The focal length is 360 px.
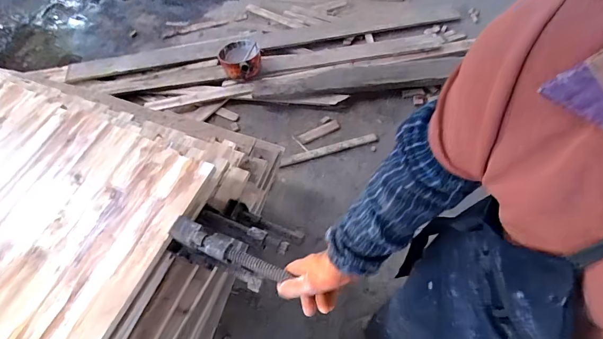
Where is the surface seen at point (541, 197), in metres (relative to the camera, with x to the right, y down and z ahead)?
(0.137, 0.016, 0.207)

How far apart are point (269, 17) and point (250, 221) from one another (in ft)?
5.396

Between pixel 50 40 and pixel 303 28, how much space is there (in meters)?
1.563

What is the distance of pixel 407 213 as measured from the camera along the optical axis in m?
0.461

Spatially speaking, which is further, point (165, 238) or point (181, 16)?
point (181, 16)

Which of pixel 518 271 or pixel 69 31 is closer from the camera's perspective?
pixel 518 271

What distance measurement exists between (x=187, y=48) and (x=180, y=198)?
5.031ft

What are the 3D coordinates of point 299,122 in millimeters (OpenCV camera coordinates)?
(-12, -231, 1755)

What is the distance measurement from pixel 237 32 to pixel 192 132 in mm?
1100

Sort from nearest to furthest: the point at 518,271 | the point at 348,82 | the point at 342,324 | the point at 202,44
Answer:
the point at 518,271, the point at 342,324, the point at 348,82, the point at 202,44

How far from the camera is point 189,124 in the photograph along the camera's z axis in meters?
1.269

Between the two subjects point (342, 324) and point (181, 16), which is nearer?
point (342, 324)

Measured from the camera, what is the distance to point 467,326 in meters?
0.461

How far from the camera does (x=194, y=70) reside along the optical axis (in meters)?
1.889

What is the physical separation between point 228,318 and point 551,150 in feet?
4.315

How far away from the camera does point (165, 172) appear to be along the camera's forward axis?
2.398 ft

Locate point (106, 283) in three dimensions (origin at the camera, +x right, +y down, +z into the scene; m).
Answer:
(-0.339, 0.198, 0.627)

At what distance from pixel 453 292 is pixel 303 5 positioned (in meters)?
2.000

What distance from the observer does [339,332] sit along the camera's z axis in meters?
1.262

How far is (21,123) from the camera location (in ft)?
2.736

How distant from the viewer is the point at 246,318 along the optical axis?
130.9 cm

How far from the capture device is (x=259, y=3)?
2.294m

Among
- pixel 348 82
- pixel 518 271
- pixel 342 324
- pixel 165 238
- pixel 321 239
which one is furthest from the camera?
pixel 348 82
